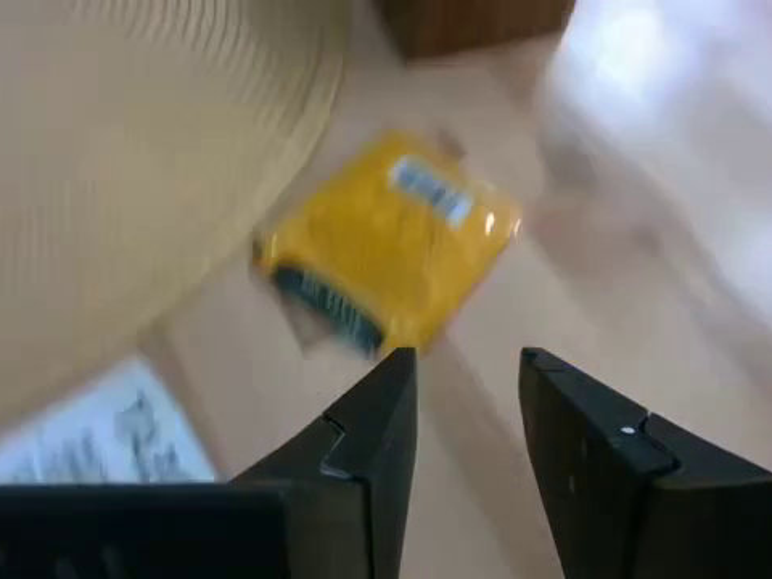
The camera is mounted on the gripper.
Depth-wise, along the approach, the glossy yellow sachet lies in front of the fingers by seven centimetres.
To center on the glossy yellow sachet, the arm must translate left.
